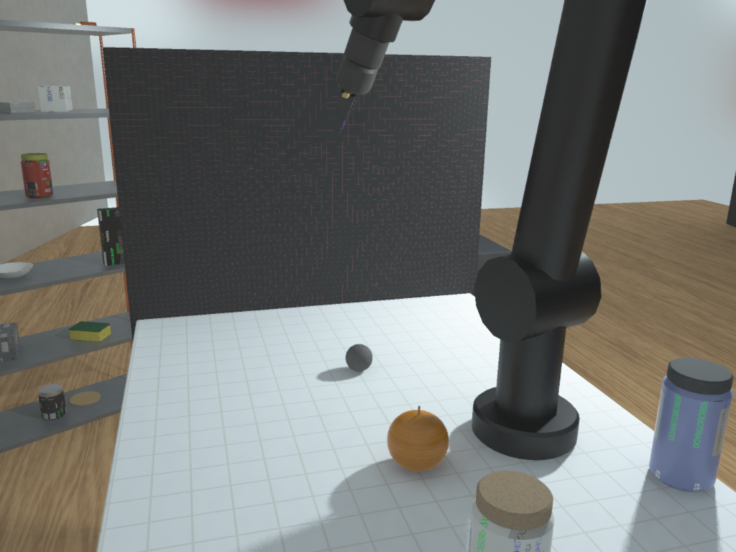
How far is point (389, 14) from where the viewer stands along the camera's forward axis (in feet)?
2.975

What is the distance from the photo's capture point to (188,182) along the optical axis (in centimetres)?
107.2

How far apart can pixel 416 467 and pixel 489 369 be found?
1.000 feet

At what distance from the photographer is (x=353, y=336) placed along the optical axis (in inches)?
41.63

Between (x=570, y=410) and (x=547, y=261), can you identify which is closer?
(x=547, y=261)

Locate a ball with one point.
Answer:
[359,357]

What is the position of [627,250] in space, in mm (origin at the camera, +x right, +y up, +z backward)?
(1744, 171, -4299)

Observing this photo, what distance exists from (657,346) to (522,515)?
252.1 cm

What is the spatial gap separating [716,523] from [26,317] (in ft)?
9.936

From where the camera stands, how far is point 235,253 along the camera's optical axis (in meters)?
1.128

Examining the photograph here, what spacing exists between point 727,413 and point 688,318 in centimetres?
270.6

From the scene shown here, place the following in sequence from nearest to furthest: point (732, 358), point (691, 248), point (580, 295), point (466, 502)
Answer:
point (466, 502), point (580, 295), point (732, 358), point (691, 248)

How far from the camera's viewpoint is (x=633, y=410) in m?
2.202

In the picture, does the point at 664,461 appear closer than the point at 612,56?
No

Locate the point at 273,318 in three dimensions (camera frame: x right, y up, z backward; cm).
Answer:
(-16.7, -7.4, -113.4)

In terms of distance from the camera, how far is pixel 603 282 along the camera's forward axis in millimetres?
3612

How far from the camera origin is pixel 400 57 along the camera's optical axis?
110.8 centimetres

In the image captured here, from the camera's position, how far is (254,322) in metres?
1.113
